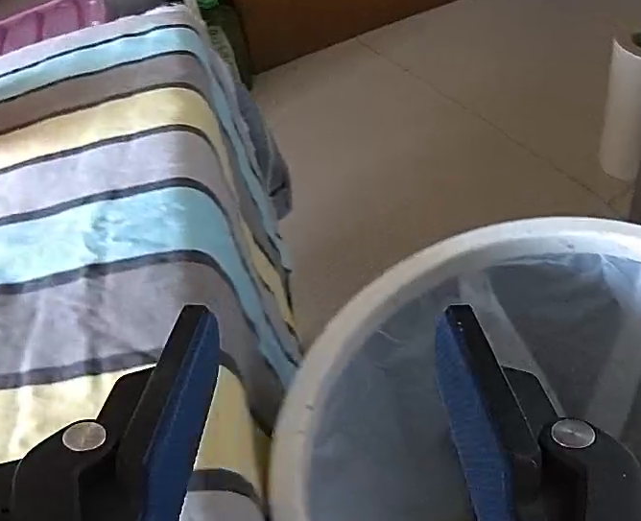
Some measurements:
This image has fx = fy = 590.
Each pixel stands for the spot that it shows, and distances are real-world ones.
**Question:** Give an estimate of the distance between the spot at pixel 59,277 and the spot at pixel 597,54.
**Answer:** They're about 134.5 cm apart.

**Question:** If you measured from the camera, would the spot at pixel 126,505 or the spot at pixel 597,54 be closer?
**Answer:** The spot at pixel 126,505 is closer.

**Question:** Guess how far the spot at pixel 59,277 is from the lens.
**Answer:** It's roughly 24.2 cm from the lens.

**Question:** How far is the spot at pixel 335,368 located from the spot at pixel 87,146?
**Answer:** Estimated: 18.8 cm.

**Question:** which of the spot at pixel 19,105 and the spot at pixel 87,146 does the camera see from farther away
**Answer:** The spot at pixel 19,105.

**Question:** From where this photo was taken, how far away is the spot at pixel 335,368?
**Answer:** About 24.6 cm.

